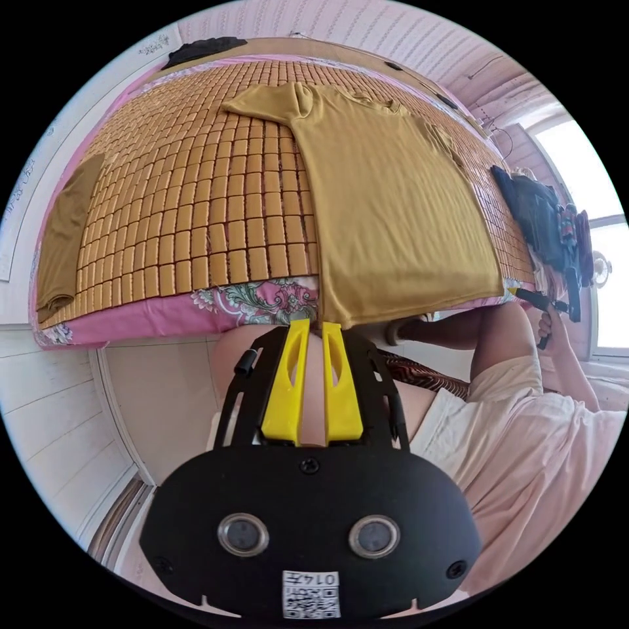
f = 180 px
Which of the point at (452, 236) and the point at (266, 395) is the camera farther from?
the point at (452, 236)
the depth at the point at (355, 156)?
22.2 cm
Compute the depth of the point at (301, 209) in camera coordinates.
20.8 cm
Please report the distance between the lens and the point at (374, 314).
25.2 cm
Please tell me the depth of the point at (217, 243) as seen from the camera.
18.5 cm
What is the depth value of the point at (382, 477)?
4.1 cm
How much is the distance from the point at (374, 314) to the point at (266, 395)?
21.1 cm
